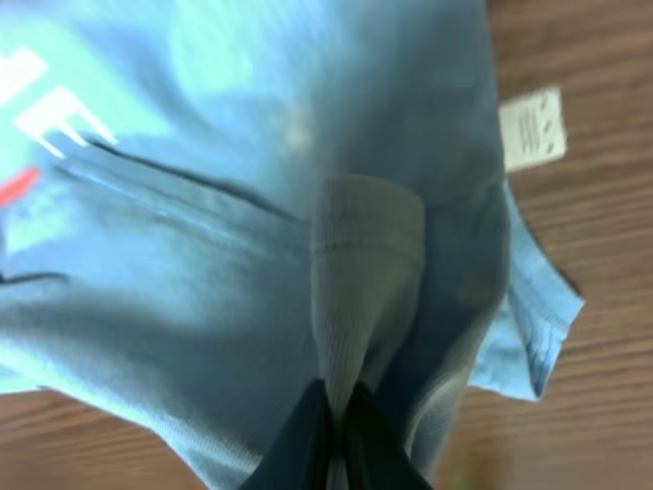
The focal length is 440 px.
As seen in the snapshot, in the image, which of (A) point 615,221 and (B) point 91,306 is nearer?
(A) point 615,221

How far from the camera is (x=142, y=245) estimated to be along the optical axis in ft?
0.66

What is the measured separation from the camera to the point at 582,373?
8.59 inches

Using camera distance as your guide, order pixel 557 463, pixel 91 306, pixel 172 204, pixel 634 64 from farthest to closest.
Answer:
pixel 557 463
pixel 91 306
pixel 172 204
pixel 634 64

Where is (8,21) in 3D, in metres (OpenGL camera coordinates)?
(-0.103, 0.073, -0.144)

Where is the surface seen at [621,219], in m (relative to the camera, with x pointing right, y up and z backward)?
(0.118, 0.010, -0.172)

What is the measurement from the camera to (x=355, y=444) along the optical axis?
0.215 ft

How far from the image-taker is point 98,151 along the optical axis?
0.585 ft

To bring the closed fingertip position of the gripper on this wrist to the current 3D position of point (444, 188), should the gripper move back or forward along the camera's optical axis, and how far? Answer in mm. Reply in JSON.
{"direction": "forward", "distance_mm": 72}

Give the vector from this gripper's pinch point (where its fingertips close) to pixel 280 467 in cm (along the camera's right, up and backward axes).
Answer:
(-0.8, 0.5, 3.6)

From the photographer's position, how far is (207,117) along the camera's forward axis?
163mm

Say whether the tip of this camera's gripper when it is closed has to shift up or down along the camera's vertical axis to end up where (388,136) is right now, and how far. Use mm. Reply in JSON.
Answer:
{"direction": "up", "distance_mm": 74}

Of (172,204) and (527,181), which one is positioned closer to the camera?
(527,181)

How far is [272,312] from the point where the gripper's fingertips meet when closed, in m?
0.11

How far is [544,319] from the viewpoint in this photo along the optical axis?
195 millimetres

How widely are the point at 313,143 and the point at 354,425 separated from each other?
4.56 inches

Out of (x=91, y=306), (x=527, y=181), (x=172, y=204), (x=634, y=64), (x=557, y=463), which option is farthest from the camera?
(x=557, y=463)

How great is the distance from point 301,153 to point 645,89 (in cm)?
12.2

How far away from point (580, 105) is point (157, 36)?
0.15m

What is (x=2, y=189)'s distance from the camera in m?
0.20

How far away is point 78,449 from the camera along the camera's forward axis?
32.1 cm

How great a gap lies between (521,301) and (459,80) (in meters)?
0.10

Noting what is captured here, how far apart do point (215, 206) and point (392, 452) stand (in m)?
0.14

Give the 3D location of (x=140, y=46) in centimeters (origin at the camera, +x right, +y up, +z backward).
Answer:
(-6.2, 6.7, -14.8)

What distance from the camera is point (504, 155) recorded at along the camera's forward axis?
0.16 metres

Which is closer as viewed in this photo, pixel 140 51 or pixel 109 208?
pixel 140 51

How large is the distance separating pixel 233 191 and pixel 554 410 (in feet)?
0.67
